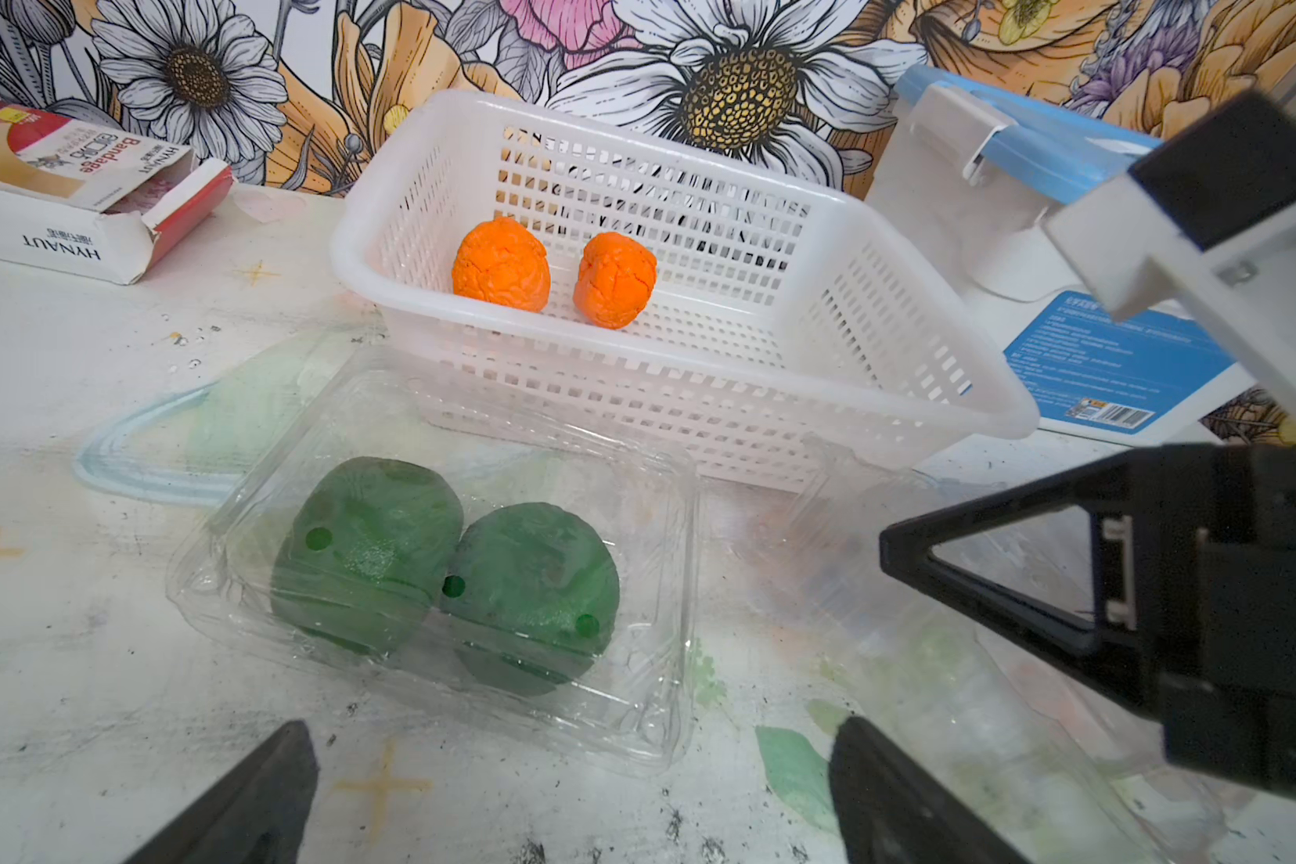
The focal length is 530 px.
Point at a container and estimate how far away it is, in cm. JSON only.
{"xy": [604, 702], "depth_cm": 22.4}
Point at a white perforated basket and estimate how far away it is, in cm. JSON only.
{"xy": [802, 327], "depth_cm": 43.9}
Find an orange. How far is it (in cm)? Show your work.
Position in the image: (499, 271)
Edges: (458, 251), (549, 270)
Size in the image = √((549 − 458)² + (270 − 251)²) = 93 px
Physical size ≈ 6.0 cm
Depth = focal length × physical size / size in the image = 530 × 6.0 / 93 = 34.2 cm
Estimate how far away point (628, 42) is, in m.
0.437
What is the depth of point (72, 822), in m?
0.165
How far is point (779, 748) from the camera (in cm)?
22.8
